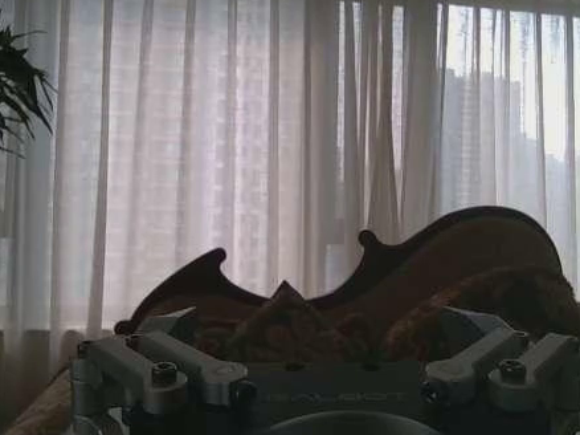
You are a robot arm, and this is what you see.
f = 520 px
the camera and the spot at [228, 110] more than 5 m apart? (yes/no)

No.

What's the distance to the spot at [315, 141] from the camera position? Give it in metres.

Around 2.51 m.

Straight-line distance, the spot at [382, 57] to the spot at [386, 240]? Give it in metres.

Around 0.91 m.

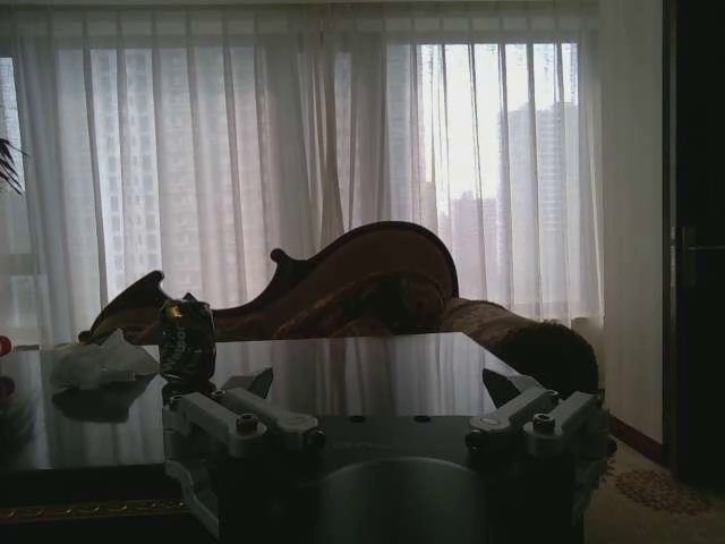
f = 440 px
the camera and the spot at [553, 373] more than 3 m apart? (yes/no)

No.

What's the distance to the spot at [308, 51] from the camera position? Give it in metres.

Around 2.51 m.

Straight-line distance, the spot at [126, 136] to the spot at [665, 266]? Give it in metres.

Around 2.74 m.

